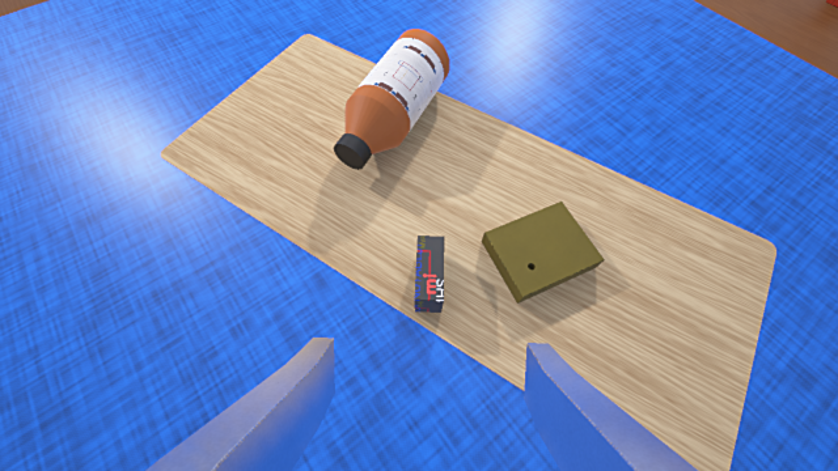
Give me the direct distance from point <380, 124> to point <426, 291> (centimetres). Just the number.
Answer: 14.6
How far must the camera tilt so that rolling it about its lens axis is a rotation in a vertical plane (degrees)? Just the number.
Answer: 63
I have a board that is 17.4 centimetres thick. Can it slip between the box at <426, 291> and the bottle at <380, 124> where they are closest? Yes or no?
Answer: no
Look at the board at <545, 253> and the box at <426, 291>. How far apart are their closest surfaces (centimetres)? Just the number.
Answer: 3.5
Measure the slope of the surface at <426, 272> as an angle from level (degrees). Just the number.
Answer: 0
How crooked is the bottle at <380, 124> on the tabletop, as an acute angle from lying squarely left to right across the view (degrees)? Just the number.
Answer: 63
